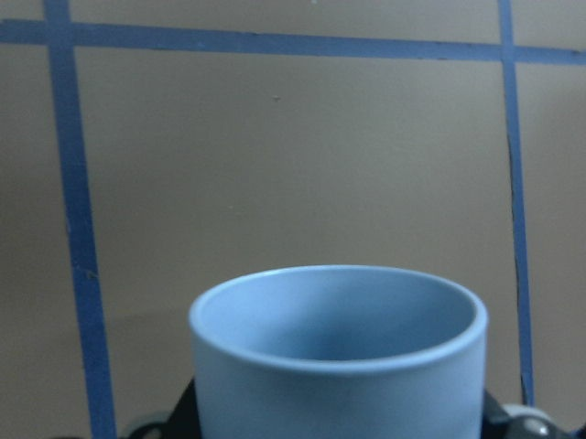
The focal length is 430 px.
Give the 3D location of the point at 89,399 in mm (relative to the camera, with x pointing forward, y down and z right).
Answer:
(178, 75, -86)

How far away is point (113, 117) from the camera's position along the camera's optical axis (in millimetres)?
180

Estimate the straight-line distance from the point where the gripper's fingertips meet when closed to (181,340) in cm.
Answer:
7.0

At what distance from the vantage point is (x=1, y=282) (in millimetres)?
167

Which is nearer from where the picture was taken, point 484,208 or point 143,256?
point 143,256

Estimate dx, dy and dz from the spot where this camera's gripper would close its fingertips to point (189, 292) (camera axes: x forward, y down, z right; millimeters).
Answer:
(32, -25, -59)

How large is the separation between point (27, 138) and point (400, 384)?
16.6 centimetres

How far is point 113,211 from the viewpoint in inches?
7.11

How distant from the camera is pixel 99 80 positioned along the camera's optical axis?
0.584ft

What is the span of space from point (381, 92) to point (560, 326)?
0.193m

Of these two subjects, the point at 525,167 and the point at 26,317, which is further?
the point at 525,167

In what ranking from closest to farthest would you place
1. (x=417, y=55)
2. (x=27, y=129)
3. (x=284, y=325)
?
(x=284, y=325), (x=27, y=129), (x=417, y=55)

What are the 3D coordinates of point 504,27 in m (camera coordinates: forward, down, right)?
(0.255, -0.117, 0.126)

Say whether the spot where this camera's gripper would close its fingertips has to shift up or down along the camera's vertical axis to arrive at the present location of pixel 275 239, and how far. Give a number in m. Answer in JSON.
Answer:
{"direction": "up", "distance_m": 0.049}

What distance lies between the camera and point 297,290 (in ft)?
0.502

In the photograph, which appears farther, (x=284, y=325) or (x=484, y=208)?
(x=484, y=208)

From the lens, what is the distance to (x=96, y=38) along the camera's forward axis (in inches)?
6.98

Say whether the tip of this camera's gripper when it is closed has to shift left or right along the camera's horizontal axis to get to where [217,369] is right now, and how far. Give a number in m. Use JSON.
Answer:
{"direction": "left", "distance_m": 0.030}

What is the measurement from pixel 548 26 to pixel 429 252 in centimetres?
16.8

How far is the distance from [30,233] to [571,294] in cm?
31.1

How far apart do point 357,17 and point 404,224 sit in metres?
0.112

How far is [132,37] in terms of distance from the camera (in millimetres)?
182

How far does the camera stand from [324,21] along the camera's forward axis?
21.4 centimetres

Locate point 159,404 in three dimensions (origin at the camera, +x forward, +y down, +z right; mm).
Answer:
(189, 82, -60)

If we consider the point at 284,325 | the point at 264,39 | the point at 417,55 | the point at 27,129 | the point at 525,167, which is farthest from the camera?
the point at 525,167

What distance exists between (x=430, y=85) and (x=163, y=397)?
210 millimetres

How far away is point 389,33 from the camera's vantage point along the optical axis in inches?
8.94
